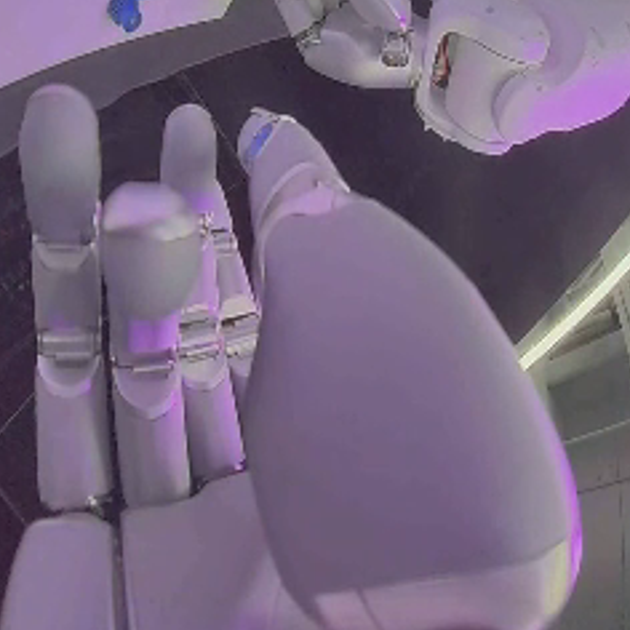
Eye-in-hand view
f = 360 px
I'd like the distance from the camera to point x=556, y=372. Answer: Somewhere near 236.1cm.
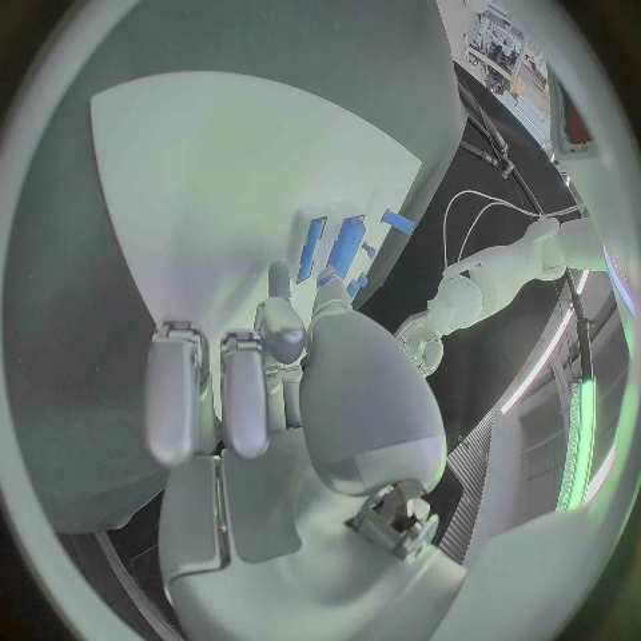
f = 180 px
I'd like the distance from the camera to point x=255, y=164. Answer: Somewhere near 7.7cm.
